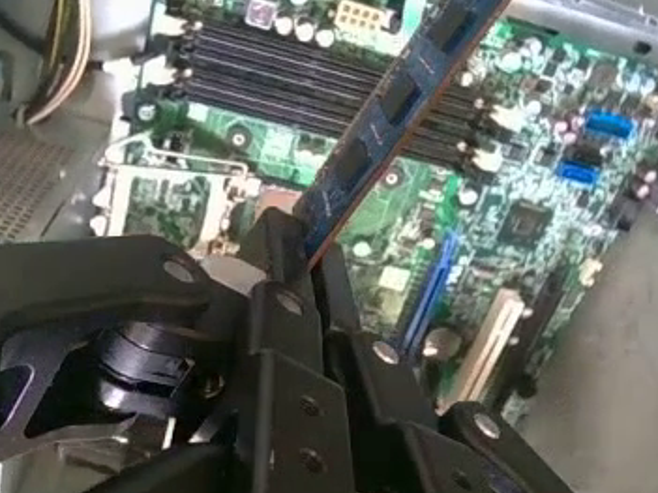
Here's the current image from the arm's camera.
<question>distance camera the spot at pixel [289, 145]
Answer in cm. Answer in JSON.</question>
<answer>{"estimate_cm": 34.9}</answer>
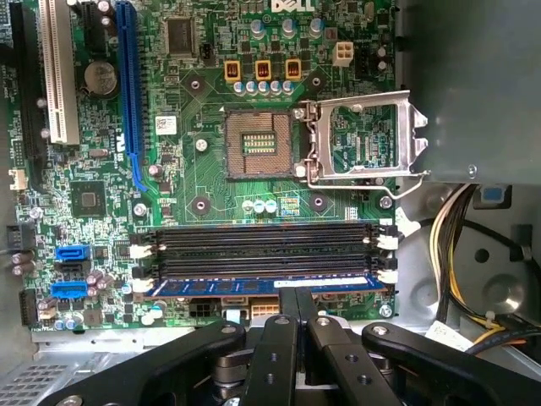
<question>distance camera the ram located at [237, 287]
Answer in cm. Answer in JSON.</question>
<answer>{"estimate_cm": 19.8}</answer>
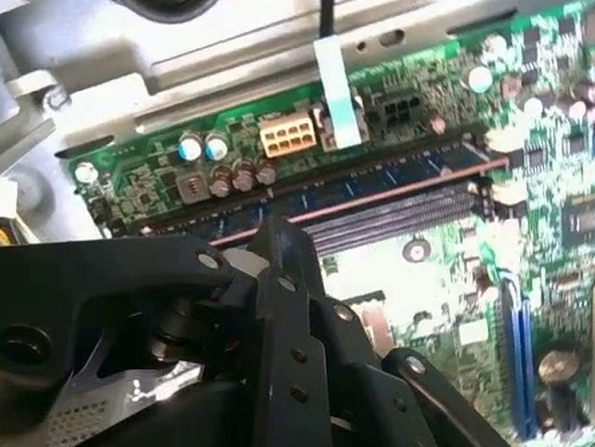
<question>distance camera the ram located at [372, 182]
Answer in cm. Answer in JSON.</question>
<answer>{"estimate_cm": 18.8}</answer>
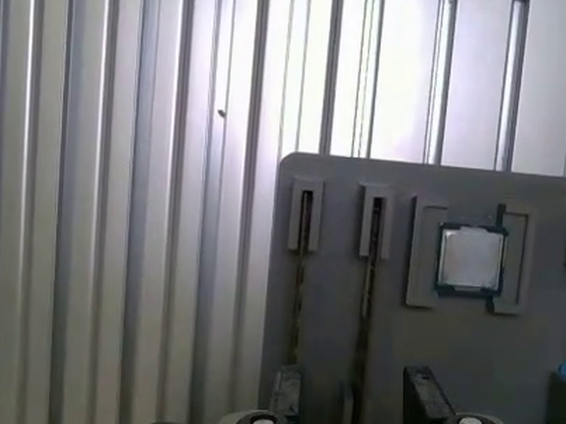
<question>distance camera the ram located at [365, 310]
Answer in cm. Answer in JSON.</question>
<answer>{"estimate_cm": 29.4}</answer>
